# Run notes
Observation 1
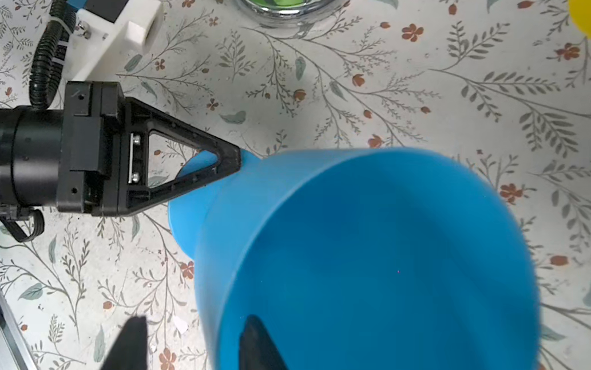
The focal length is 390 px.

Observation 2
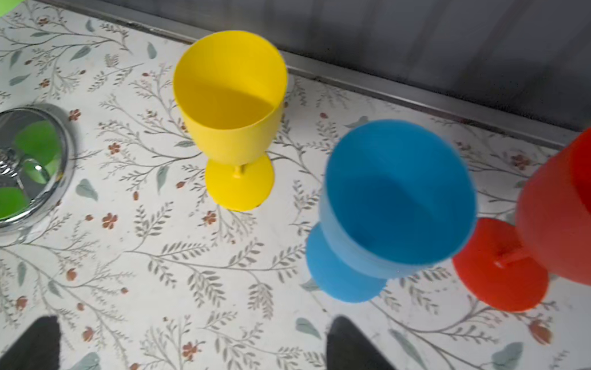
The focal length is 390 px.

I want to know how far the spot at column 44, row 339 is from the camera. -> ~76mm.
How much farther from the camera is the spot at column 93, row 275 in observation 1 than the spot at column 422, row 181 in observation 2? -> 85mm.
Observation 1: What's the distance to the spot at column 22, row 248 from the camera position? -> ~391mm.
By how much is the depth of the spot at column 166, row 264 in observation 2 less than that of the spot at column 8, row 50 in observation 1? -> 62mm.
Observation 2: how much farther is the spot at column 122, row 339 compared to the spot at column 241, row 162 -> ~47mm.
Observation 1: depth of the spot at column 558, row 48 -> ~353mm.
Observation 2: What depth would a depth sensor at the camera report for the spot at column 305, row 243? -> ~404mm.
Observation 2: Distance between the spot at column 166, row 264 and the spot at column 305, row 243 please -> ~138mm.
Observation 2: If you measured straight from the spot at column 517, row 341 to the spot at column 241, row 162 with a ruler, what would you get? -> ~267mm.
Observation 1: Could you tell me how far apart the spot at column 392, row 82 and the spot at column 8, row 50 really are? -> ~492mm.
